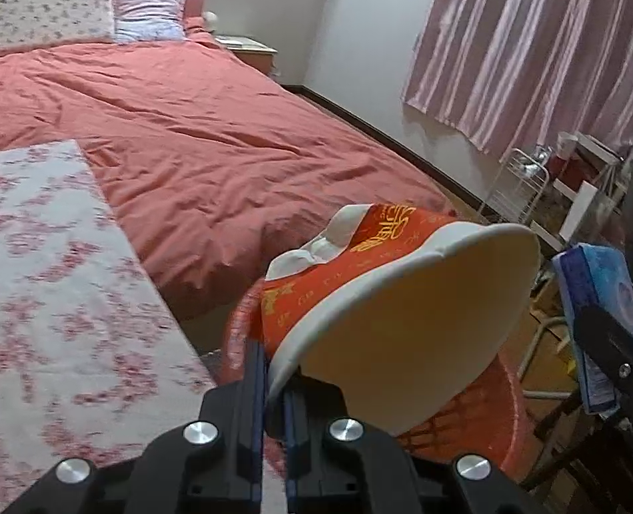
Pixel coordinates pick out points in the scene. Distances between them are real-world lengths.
Question: How far does the point at [485, 395] sit from the point at [196, 18]? A rough figure will do.
Answer: Approximately 2.5 m.

Question: Find the difference in distance from the camera, the point at [509, 144] versus the point at [199, 323]. A rough figure will do.
Answer: The point at [509, 144] is 1.4 m farther back.

Question: Which one is more in the foreground, the point at [212, 64] or the point at [485, 395]?
Answer: The point at [485, 395], I think.

Question: If I'm looking through this camera, how far away is the point at [196, 18]? A rough figure will do.
Answer: Close to 2.1 m.

Question: closer one? the point at [543, 382] / the point at [492, 397]
Answer: The point at [492, 397] is closer.

Question: how far the point at [509, 144] from the point at [199, 323]
A rough figure will do.
Answer: Looks like 2.1 m.

